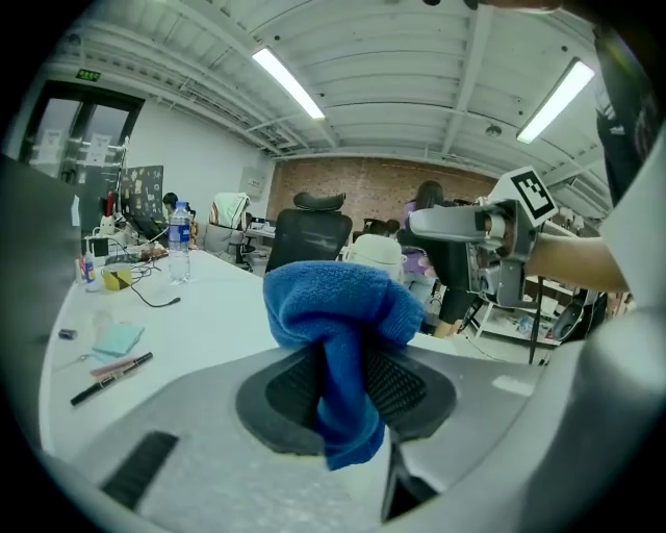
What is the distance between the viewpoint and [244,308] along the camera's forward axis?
1.095ft

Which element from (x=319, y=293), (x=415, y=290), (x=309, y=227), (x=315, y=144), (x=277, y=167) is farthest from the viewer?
(x=277, y=167)

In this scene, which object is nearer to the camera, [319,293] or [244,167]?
[319,293]

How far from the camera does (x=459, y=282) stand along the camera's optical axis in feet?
0.592

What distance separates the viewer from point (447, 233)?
0.415 feet

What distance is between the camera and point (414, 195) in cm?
241.9

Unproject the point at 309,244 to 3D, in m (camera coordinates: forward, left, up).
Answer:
(0.894, 0.159, 0.115)

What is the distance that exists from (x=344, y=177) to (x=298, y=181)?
1.072 metres

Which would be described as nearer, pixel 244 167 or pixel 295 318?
pixel 295 318

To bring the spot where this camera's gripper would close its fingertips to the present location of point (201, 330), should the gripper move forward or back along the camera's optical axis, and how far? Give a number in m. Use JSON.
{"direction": "forward", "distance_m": 0.113}

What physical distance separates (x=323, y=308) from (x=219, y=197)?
6.547 feet

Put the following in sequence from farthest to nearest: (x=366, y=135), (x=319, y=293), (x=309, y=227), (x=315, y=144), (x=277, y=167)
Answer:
(x=277, y=167) → (x=315, y=144) → (x=366, y=135) → (x=309, y=227) → (x=319, y=293)

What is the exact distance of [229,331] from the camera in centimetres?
24.9

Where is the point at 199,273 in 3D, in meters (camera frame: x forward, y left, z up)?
(0.436, 0.470, -0.032)

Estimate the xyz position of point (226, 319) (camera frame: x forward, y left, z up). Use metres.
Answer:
(0.279, 0.231, -0.115)

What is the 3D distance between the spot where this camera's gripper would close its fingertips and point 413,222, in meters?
0.117

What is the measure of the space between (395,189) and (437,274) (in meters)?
2.818

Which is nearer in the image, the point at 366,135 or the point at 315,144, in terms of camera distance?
the point at 366,135

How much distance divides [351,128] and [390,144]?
31.77 inches

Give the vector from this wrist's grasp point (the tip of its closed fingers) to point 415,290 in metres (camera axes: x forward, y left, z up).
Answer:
(1.103, -0.641, -0.169)

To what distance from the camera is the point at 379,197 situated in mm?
2638

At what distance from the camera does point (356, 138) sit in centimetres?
257.3

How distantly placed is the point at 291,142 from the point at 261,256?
2463 millimetres

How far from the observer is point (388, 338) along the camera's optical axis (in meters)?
0.084

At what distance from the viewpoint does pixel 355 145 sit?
9.104ft

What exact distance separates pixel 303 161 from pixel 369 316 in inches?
152.08

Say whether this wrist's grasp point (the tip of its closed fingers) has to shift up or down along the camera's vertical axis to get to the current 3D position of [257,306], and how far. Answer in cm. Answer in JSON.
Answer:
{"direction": "down", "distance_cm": 5.2}
